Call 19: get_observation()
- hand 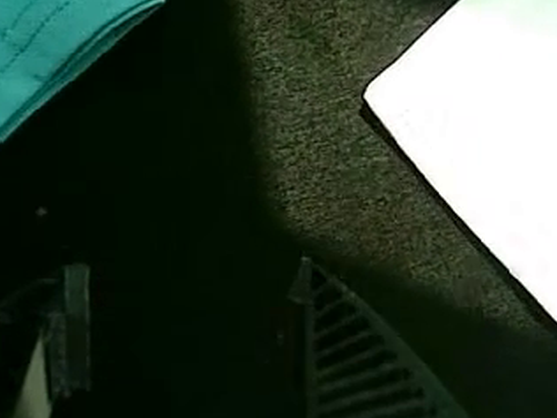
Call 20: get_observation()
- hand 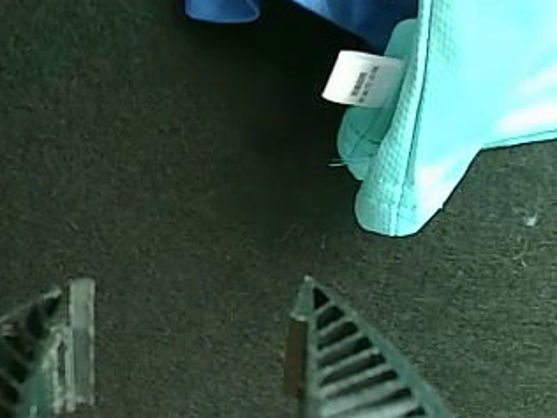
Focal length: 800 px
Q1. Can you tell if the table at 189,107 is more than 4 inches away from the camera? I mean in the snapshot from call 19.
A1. Yep

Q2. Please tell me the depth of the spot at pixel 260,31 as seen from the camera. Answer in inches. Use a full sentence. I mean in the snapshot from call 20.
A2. The distance from the camera to the spot at pixel 260,31 comes out to 9.0 inches.

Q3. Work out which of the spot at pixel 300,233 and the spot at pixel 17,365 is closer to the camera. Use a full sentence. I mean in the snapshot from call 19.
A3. Comparing the spot at pixel 300,233 and the spot at pixel 17,365, the smaller distance from the camera belongs to the spot at pixel 17,365.

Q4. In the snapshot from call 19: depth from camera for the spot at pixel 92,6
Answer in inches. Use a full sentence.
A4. The camera sees the spot at pixel 92,6 at a depth of 7.9 inches.

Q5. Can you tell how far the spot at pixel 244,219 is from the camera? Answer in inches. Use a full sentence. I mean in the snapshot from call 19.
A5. The depth of the spot at pixel 244,219 is 9.6 inches.

